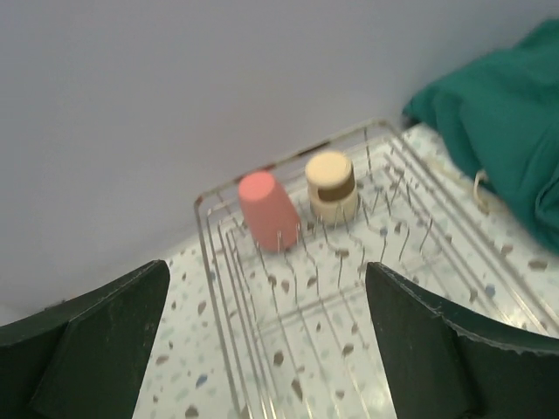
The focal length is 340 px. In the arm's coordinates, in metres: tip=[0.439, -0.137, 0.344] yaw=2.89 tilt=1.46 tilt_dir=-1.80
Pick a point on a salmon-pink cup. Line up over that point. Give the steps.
Salmon-pink cup: pixel (272, 220)
Spot straight below the gripper: (350, 385)
Offset right in the picture ≈ -0.071 m
Offset up in the picture ≈ 0.192 m
Picture right, in the arm's axes = (cos(yaw), sin(yaw)) = (cos(2.89), sin(2.89)) = (-0.969, 0.249)
Picture up, in the arm's axes = (-sin(yaw), cos(yaw)) = (-0.249, -0.969)
Move = offset right * picture right + offset up * picture up = -0.071 * (-0.969, 0.249) + 0.192 * (-0.249, -0.969) = (0.021, -0.204) m
New position = tip + move = (0.439, -0.137) + (0.021, -0.204) = (0.460, -0.341) m
Distance to move = sqrt(0.021^2 + (-0.204)^2) = 0.205 m
Lined up to begin with (within 0.02 m)? 0.205 >= 0.02, so no
